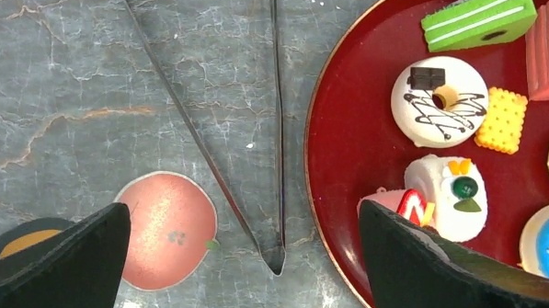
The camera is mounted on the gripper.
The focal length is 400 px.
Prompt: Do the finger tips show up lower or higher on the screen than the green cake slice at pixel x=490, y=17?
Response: Lower

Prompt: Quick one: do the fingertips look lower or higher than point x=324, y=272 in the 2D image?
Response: Higher

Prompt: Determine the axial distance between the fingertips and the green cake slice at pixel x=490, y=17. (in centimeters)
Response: 18.5 cm

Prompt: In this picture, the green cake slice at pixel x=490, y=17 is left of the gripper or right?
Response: Right

